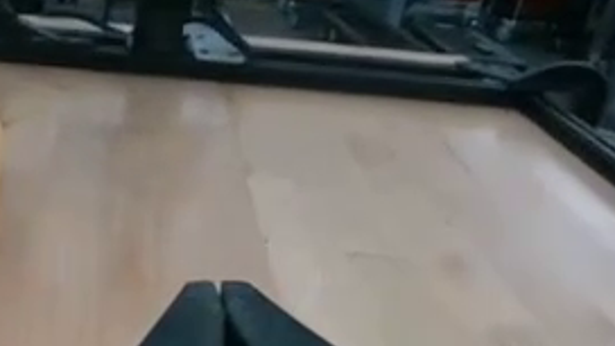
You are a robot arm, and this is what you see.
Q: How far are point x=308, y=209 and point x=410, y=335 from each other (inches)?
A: ~5.0 in
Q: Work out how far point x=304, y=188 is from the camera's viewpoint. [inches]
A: 20.0 in, roughly.
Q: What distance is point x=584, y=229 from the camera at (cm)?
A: 53.7 cm.
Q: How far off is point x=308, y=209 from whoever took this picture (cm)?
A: 48.2 cm, roughly.
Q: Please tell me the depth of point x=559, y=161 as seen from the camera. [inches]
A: Roughly 25.5 in from the viewpoint.
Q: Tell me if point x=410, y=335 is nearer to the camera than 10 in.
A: nope
